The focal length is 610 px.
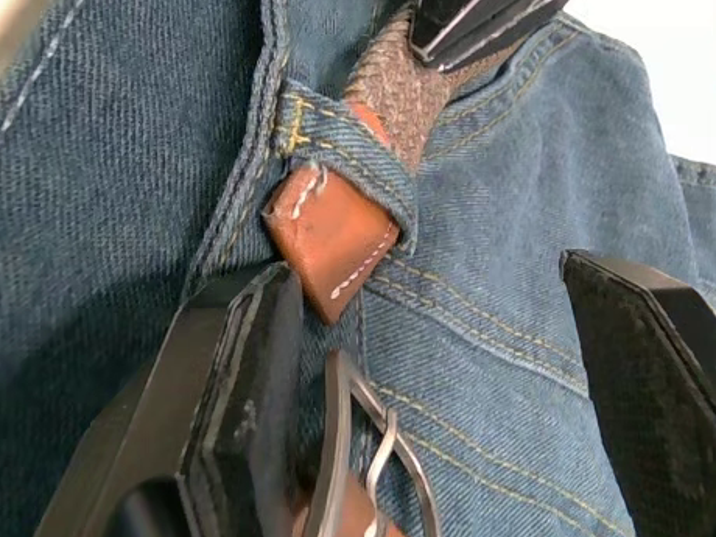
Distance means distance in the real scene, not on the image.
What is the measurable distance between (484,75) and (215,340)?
0.128 metres

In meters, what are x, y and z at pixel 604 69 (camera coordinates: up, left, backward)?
(0.081, -0.100, -0.238)

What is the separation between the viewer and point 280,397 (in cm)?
8.9

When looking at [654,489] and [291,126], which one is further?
[291,126]

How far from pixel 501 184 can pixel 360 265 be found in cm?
7.2

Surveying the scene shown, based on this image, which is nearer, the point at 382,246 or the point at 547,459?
the point at 382,246

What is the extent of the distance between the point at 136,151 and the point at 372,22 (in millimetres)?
73

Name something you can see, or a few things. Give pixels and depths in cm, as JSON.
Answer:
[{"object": "silver buckle", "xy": [366, 484], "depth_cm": 10.9}]

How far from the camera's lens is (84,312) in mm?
84

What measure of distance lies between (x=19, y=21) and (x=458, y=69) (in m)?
0.090

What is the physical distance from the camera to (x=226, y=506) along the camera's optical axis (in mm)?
64

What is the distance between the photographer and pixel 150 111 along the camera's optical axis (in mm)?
97

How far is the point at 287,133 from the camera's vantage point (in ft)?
0.350

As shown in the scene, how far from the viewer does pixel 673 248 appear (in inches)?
9.45

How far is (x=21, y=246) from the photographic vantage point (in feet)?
0.261

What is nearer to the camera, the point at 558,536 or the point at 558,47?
the point at 558,536

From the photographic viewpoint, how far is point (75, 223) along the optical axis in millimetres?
86

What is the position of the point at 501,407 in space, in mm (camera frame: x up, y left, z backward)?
(-34, -36, -154)
